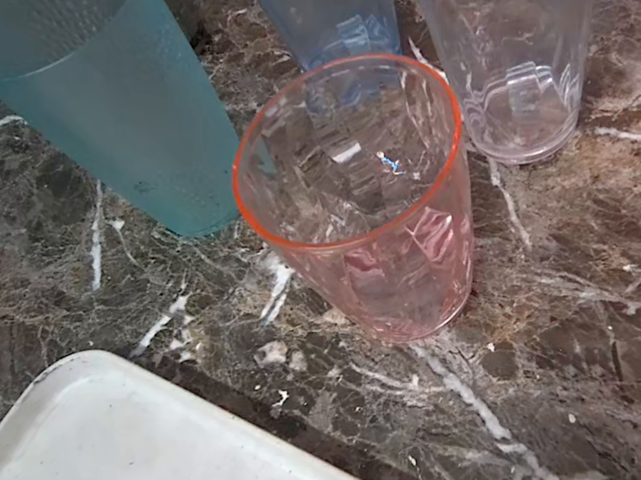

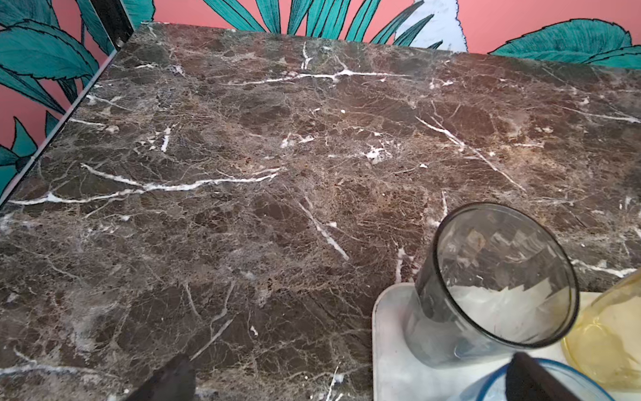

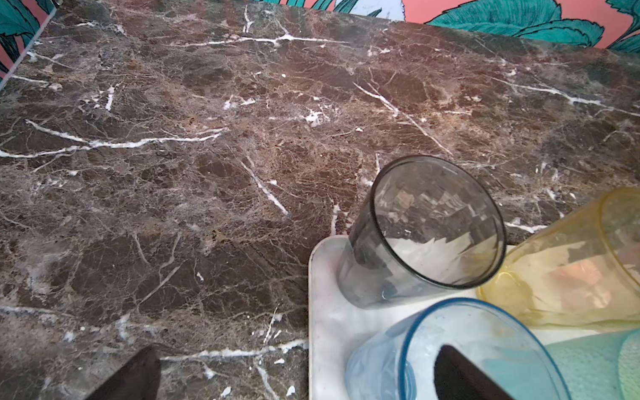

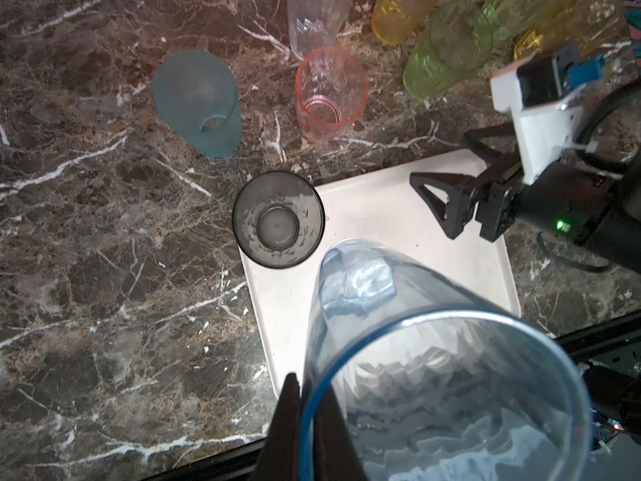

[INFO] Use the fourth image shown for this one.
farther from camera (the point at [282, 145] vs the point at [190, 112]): the point at [282, 145]
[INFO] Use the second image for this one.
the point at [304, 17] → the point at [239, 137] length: 25.4 centimetres
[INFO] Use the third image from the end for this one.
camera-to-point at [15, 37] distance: 42.7 centimetres
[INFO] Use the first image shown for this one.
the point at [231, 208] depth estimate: 33.8 centimetres
